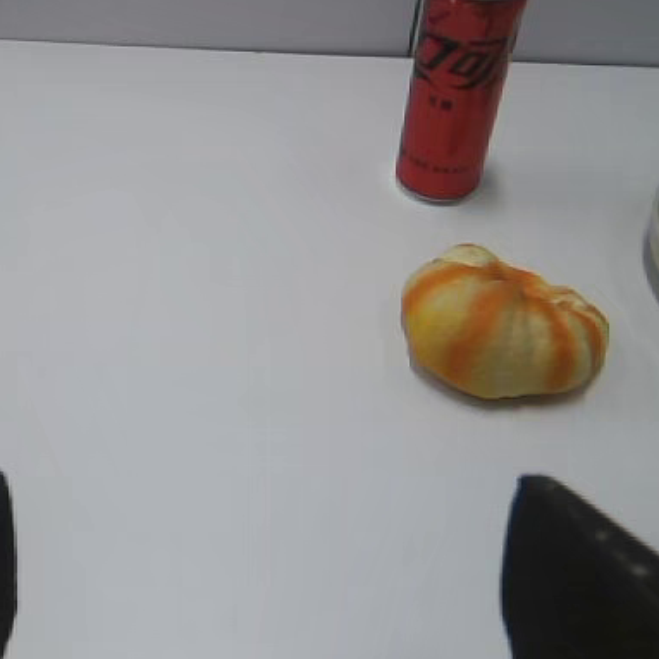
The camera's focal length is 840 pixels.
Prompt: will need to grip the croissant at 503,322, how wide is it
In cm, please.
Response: Around 9.9 centimeters, I'd say.

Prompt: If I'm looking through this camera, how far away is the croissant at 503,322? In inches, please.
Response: Somewhere near 15.7 inches.

